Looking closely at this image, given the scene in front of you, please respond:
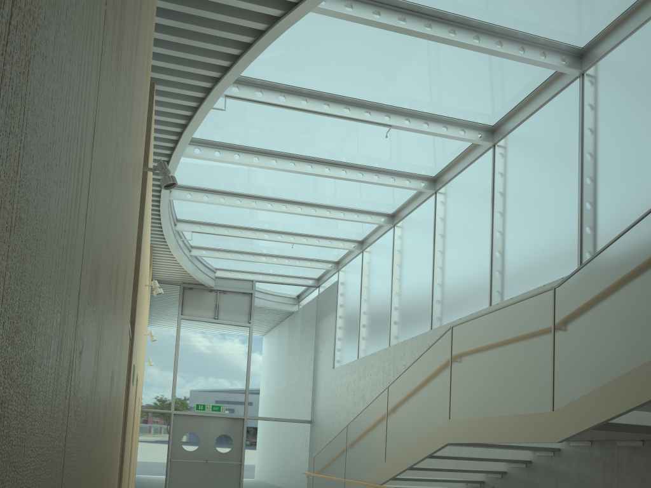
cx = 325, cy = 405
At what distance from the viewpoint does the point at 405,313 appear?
10.4 metres

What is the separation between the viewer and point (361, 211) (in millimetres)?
11012

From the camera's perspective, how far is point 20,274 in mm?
539

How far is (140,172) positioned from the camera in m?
2.99

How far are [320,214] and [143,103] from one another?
8.39 meters

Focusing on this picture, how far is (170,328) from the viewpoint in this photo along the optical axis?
14.7 meters

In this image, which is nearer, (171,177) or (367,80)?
(171,177)

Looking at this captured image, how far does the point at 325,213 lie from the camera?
10.8 m

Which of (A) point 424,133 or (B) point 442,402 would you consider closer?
(B) point 442,402

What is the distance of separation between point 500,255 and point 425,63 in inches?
104

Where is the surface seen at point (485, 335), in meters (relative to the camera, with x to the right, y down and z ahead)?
(1.53, -0.67, 5.18)

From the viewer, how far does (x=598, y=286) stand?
3.90 metres

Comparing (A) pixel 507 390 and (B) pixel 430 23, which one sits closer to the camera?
(A) pixel 507 390

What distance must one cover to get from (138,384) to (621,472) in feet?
20.4

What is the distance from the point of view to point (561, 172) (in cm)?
664

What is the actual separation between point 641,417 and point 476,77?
468cm

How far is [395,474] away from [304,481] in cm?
903

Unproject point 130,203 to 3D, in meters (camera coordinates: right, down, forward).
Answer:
(-0.81, -0.84, 2.24)

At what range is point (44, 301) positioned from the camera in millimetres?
663

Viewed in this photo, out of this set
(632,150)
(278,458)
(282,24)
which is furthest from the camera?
(278,458)

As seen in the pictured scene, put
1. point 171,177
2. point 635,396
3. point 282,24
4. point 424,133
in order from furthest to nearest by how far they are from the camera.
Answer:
point 424,133
point 282,24
point 171,177
point 635,396

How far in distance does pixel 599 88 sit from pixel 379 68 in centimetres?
255

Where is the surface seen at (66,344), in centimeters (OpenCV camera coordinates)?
(-41, -10, 86)
